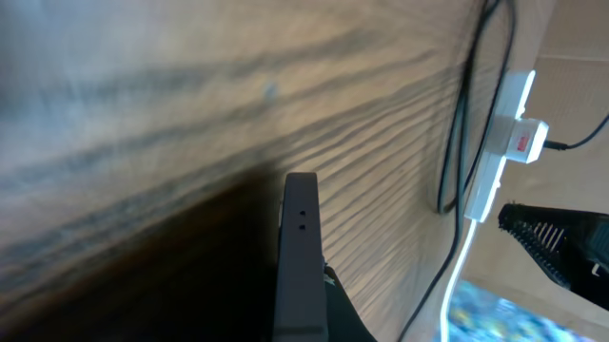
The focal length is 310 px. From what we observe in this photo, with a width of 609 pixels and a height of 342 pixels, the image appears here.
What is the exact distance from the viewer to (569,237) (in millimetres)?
238

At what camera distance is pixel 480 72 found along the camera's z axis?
0.255 meters

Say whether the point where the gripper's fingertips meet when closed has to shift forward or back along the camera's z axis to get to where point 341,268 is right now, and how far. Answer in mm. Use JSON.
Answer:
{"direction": "forward", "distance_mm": 48}

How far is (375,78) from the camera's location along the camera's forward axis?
0.116 meters

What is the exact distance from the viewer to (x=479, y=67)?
0.247m

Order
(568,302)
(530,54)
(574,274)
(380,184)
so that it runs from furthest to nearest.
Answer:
(568,302)
(530,54)
(574,274)
(380,184)

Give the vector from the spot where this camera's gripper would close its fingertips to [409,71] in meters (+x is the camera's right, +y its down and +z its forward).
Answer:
(0.048, -0.079, 0.044)

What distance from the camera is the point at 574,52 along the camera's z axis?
617 millimetres

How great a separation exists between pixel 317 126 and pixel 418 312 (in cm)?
34.7

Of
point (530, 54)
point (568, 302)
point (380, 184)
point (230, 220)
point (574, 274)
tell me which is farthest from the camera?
point (568, 302)

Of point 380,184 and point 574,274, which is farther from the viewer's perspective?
point 574,274

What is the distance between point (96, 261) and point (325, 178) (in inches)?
2.80

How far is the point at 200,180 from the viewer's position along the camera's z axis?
0.220 feet

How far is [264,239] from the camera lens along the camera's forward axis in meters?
0.091

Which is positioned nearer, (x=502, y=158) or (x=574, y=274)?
(x=574, y=274)

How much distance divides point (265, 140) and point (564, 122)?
80.9 cm

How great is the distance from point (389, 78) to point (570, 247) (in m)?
0.228

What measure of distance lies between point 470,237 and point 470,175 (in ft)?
0.565

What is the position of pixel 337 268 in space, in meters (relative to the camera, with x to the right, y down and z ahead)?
(0.014, 0.044, 0.139)

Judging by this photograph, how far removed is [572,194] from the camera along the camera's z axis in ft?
2.201

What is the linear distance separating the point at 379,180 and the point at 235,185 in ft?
0.292

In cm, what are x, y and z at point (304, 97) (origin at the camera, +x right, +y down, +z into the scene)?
(0.0, -2.1, 8.6)

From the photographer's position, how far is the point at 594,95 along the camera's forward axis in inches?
24.16

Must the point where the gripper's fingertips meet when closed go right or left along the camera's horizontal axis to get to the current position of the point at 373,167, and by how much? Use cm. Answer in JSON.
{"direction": "right", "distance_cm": 3.1}

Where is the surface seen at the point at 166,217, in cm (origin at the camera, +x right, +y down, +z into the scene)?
(-2.8, 0.9, 6.3)

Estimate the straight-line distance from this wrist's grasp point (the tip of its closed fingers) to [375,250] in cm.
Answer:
9.0

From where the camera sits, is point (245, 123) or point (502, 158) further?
point (502, 158)
